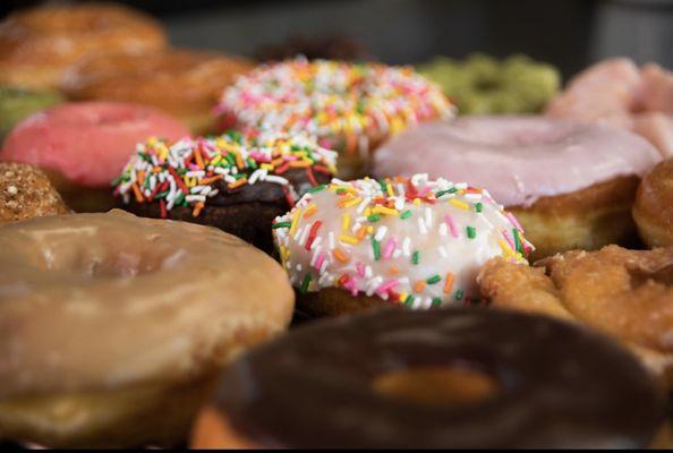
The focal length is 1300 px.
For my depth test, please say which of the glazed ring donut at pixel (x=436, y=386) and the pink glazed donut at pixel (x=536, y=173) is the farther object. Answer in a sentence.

Of the two, the glazed ring donut at pixel (x=436, y=386) and the pink glazed donut at pixel (x=536, y=173), the farther is the pink glazed donut.

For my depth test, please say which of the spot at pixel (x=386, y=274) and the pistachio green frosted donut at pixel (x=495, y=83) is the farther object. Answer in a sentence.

Of the two, the spot at pixel (x=386, y=274) and the pistachio green frosted donut at pixel (x=495, y=83), the farther is the pistachio green frosted donut at pixel (x=495, y=83).

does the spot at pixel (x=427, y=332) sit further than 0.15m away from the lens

Yes.

